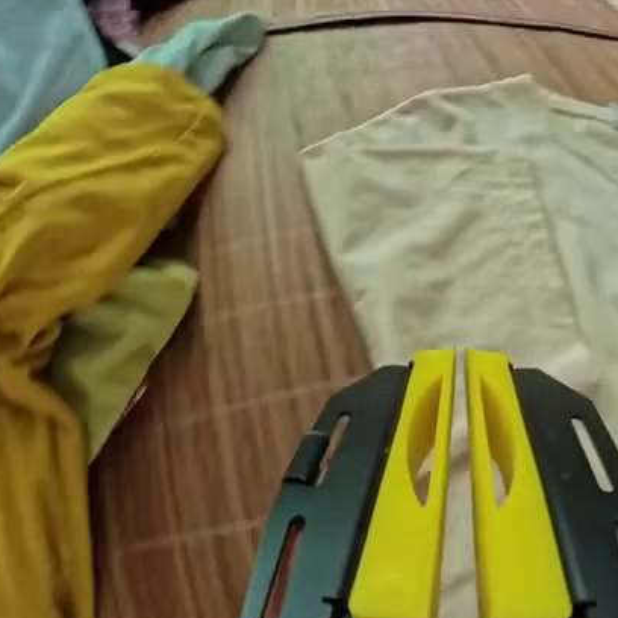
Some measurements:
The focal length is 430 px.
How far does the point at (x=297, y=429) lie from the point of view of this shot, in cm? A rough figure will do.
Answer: 29
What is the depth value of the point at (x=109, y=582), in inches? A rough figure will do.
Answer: 10
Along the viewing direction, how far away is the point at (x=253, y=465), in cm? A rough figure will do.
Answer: 28
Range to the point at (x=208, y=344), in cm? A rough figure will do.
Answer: 33
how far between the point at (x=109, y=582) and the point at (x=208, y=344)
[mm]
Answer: 190
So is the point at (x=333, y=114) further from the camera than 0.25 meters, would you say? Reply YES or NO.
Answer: YES
